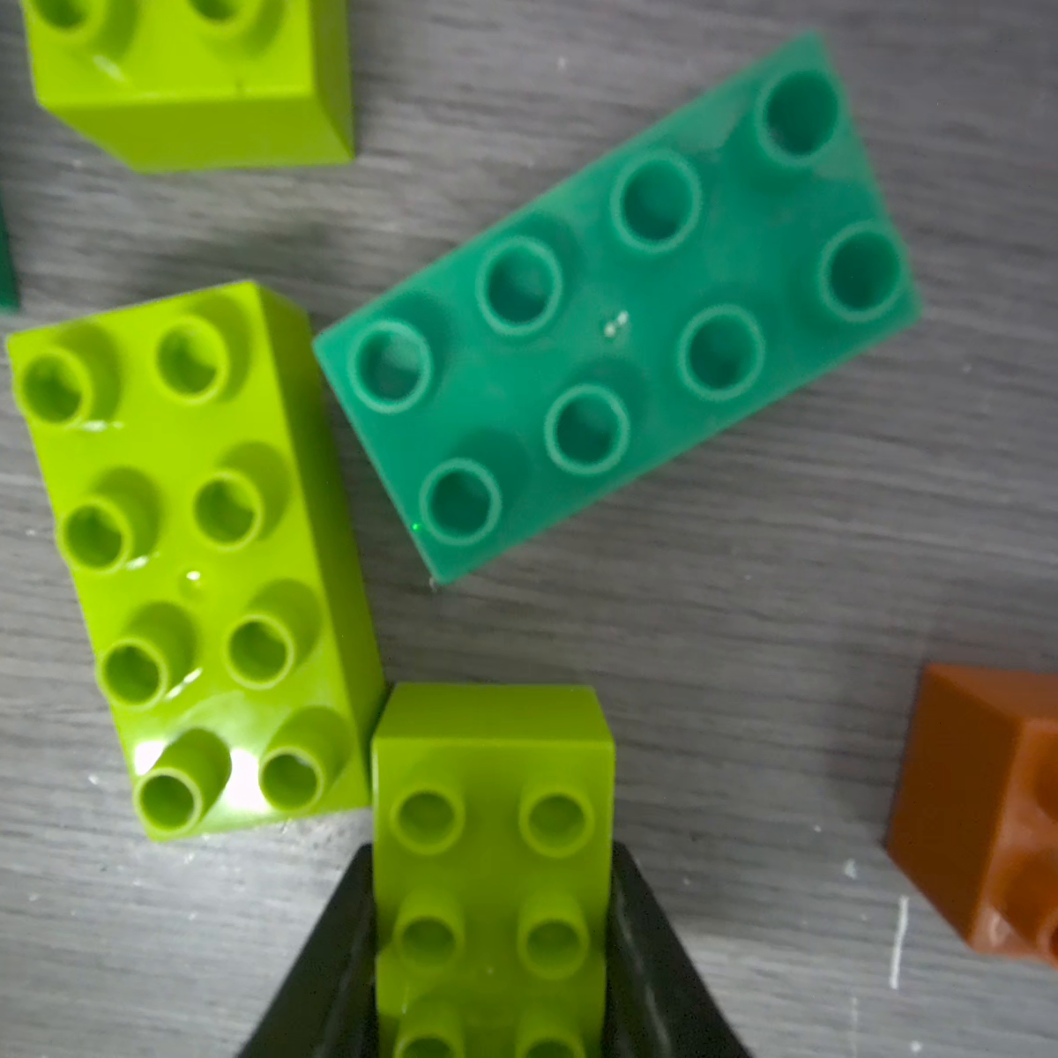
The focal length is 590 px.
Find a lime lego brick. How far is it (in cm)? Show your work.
Pixel: (492, 771)
Edge pixels: (374, 870), (610, 870)
Size in the image = 610 - 374 = 236 px
Physical size ≈ 3.1 cm
Depth = focal length · physical size / size in the image = 590 · 3.1 / 236 = 7.8 cm
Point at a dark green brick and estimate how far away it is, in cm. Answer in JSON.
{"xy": [616, 311], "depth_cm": 6.8}
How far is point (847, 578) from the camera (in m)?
0.091
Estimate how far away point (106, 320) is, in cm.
7.2
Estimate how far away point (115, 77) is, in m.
0.066
